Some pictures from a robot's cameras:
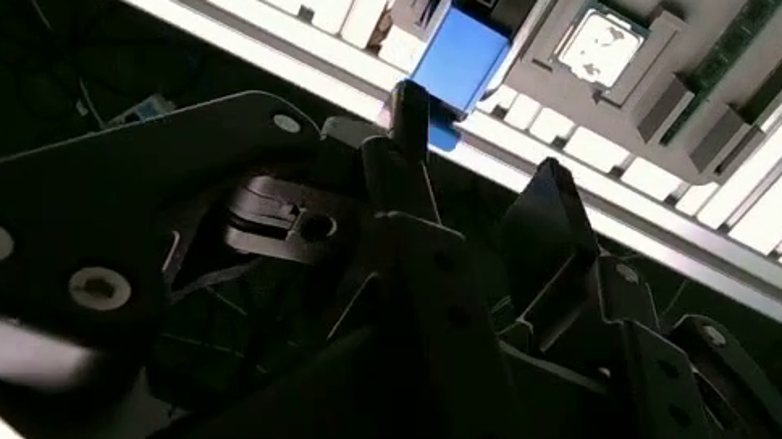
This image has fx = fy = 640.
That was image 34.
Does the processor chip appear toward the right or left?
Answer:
right
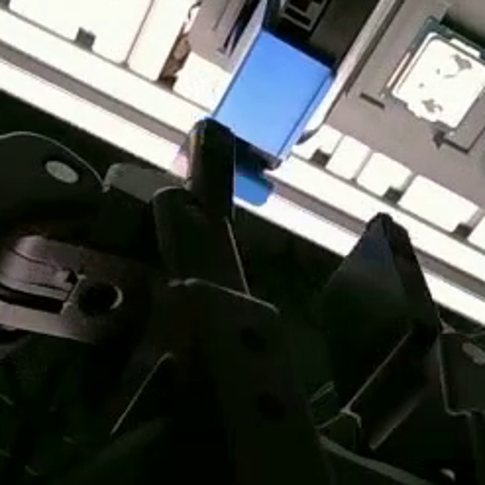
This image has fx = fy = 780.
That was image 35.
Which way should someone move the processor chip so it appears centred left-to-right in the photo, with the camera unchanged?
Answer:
left
